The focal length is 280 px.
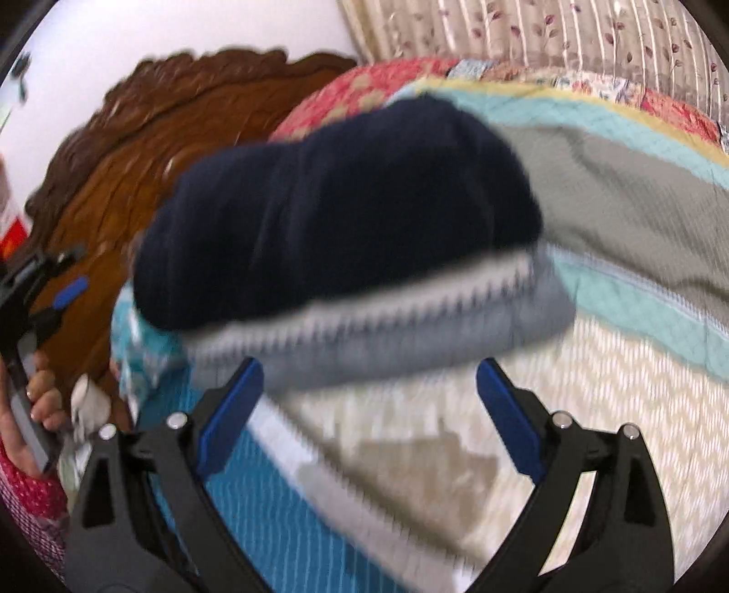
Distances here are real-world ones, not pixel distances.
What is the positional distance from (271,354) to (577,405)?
13.38 inches

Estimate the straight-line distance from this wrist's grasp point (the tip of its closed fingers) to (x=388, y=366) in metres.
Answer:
0.166

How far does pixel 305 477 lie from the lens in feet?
0.782

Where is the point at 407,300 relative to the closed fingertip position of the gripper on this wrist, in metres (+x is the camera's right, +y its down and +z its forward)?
(0.038, -0.028, 0.147)

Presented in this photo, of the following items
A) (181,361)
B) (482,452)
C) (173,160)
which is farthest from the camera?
(173,160)

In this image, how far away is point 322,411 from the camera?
29.5cm

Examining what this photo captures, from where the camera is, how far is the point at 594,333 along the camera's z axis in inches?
9.59

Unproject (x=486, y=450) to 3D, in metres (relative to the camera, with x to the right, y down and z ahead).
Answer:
(0.106, 0.142, 0.209)

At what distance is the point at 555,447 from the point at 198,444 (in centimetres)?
10.5

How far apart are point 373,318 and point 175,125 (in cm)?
78.3

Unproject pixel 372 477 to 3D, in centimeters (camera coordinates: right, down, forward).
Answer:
(0.4, 17.4, 22.3)

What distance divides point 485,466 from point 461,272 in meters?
0.183

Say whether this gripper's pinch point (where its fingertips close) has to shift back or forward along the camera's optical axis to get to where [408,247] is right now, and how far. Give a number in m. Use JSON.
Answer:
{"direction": "forward", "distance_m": 0.123}

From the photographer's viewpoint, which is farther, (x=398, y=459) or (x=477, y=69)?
(x=477, y=69)

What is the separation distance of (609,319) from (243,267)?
1.383 ft

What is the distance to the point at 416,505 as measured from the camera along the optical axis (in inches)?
7.53

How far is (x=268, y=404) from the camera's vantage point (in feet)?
1.052

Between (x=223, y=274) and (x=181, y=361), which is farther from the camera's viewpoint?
(x=181, y=361)

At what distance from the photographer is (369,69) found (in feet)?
1.899

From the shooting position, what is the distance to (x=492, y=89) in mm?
429

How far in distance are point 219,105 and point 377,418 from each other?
2.949 ft

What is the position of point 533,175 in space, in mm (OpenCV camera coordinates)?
(255, -179, 357)

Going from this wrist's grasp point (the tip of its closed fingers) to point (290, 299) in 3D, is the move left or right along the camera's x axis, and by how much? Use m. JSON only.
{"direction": "left", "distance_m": 0.083}

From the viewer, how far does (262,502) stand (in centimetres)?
22.2

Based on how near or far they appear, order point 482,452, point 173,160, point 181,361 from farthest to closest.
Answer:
1. point 173,160
2. point 181,361
3. point 482,452

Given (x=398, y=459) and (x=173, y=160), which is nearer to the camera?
(x=398, y=459)

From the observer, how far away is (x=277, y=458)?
26.2 cm
